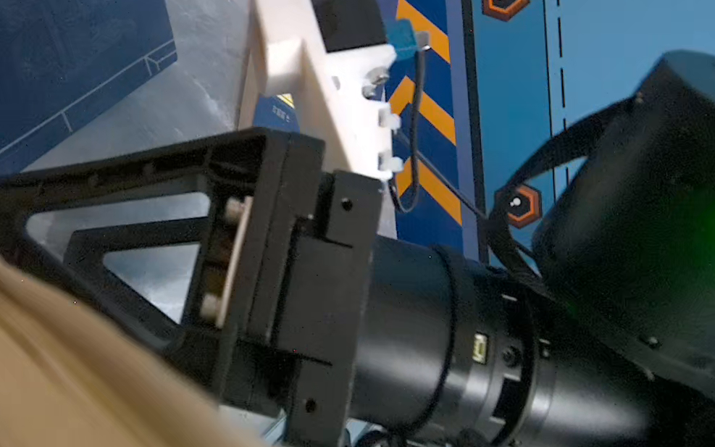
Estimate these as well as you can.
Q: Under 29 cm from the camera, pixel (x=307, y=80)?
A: Yes
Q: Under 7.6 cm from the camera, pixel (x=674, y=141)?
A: No
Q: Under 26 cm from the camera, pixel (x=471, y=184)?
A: No
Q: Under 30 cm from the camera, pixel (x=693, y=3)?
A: No
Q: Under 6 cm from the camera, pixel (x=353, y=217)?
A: No
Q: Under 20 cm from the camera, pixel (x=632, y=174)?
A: Yes
